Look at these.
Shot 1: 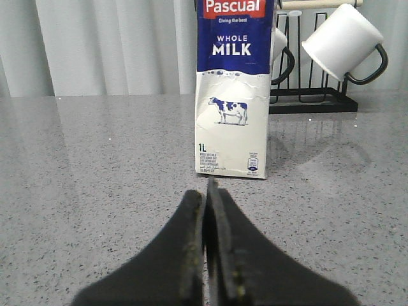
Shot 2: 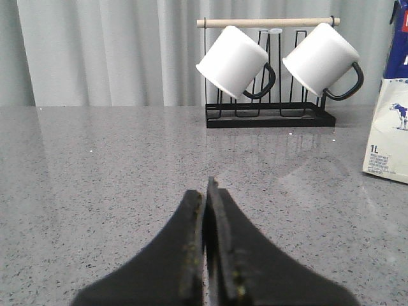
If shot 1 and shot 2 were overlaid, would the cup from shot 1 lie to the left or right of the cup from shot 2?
right
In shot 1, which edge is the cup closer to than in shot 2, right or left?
right
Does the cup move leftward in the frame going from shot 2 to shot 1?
no
